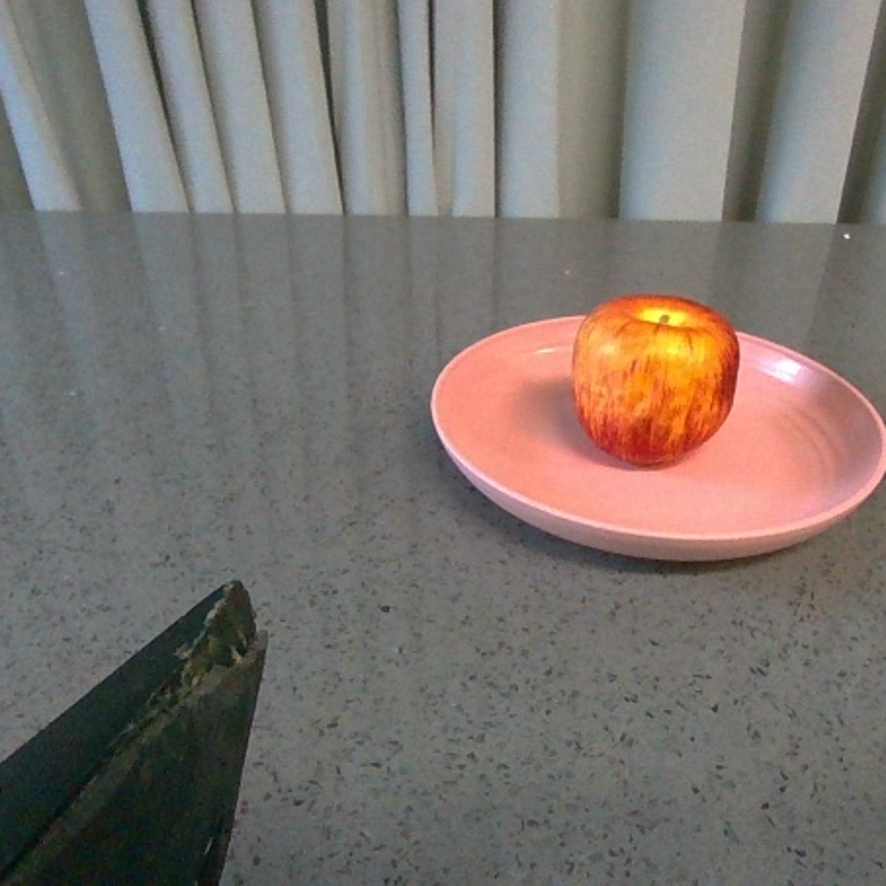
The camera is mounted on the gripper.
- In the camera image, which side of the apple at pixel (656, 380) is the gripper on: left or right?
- Left
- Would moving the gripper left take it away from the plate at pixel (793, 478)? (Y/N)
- Y
